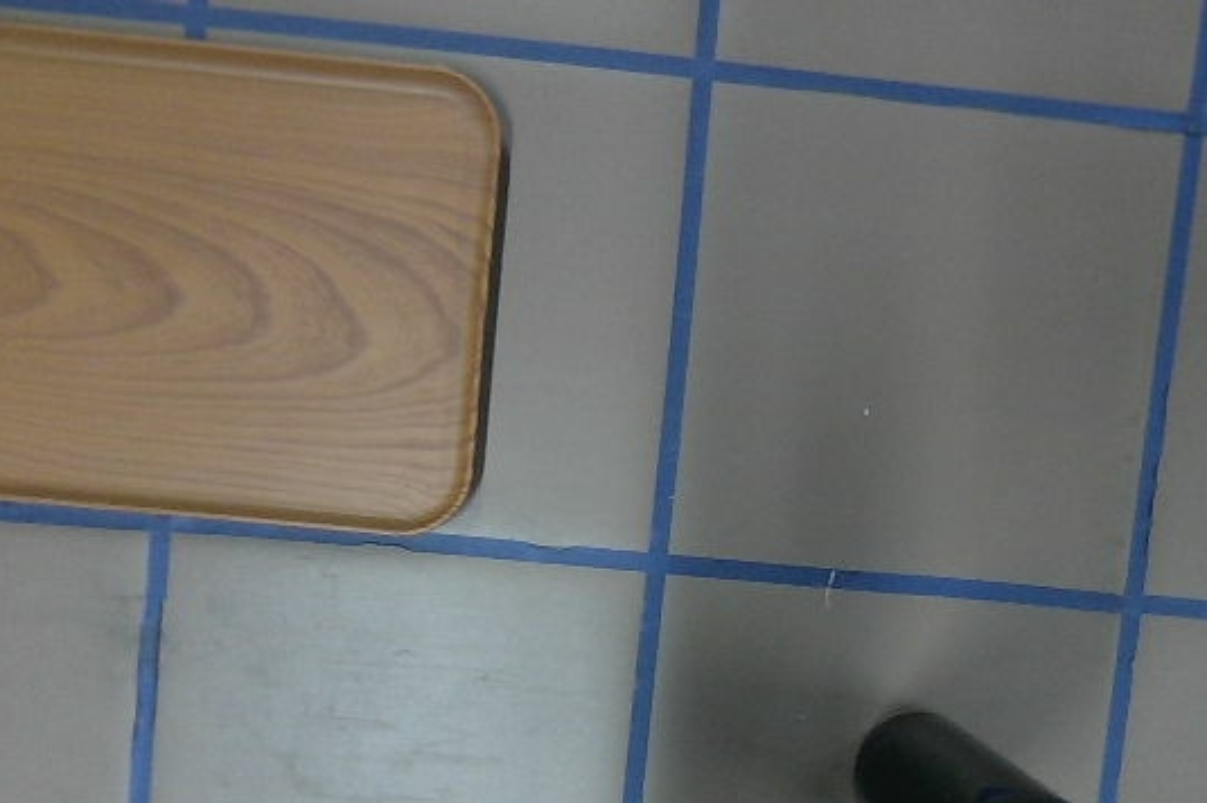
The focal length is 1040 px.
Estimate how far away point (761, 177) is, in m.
0.509
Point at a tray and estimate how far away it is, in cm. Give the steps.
Pixel: (222, 253)
Endpoints: (187, 512), (228, 49)
Span in the image = sqrt((228 - 187)^2 + (512 - 49)^2) = 465 px
Real span: about 22.0 cm
Depth = focal length * real span / span in the image = 1040 * 22.0 / 465 = 49.2 cm
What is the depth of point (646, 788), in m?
0.525
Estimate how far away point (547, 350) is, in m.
0.510
